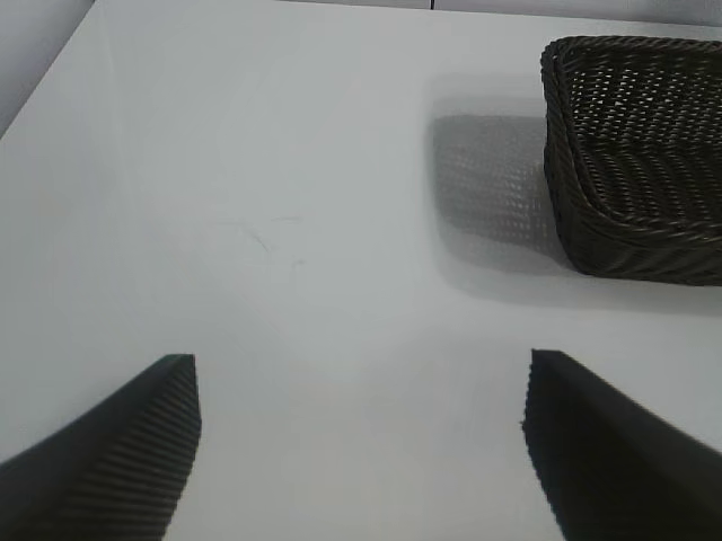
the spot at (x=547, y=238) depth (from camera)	454 mm
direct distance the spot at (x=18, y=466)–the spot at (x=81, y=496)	12 mm
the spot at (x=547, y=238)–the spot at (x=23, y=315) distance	377 mm
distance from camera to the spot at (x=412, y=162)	500 mm
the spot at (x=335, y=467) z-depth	335 mm
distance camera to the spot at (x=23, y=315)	387 mm
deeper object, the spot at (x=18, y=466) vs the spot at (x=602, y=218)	The spot at (x=602, y=218)
